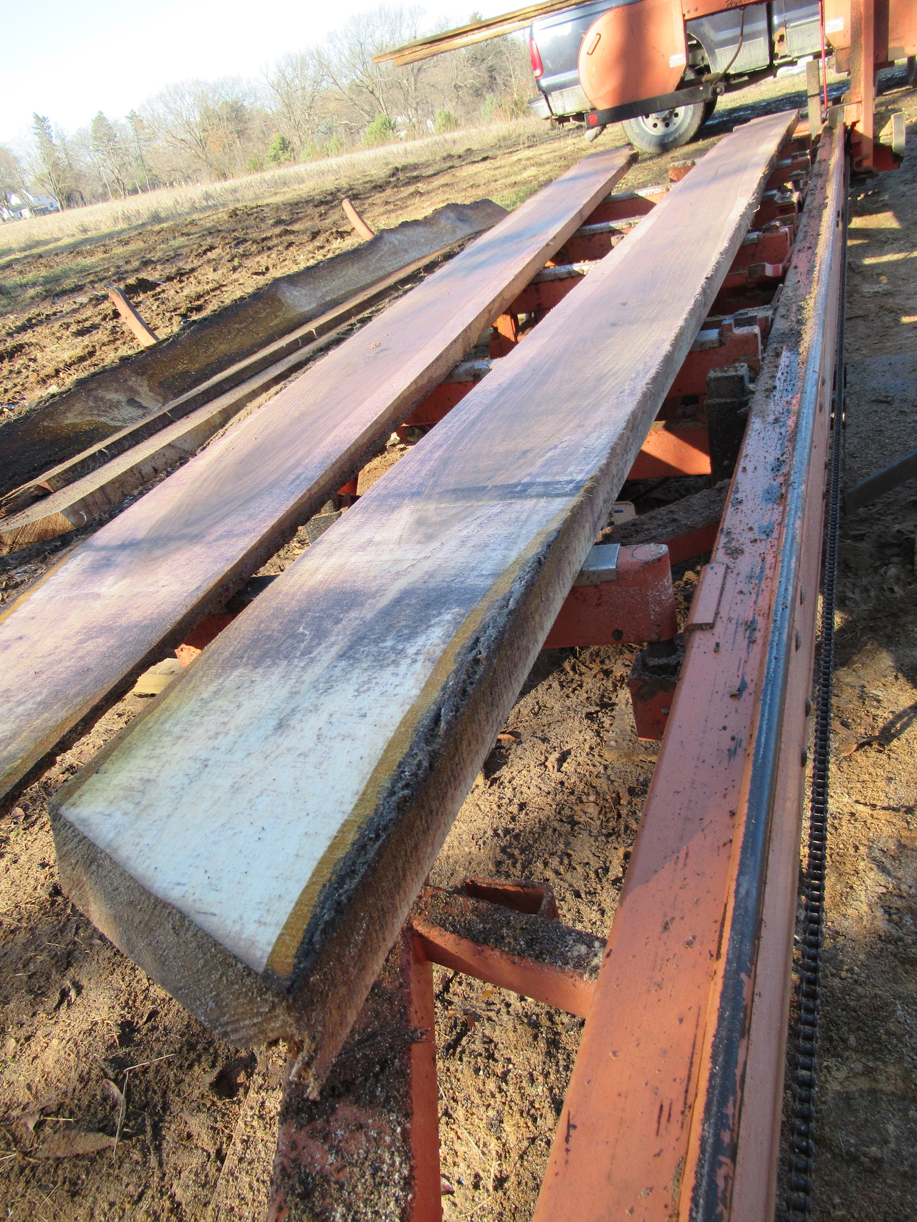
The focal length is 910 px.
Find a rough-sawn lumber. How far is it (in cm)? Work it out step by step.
Location: (390, 656)
Edge pixels: (162, 979), (793, 113)
Apparent size = sqrt((793 - 162)^2 + (979 - 113)^2) = 1072 px
Actual size: about 180.0 cm
Depth = focal length * actual size / apparent size = 910 * 180.0 / 1072 = 152.8 cm
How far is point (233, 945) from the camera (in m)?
1.164
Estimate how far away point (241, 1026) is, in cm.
116.3
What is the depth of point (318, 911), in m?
1.177
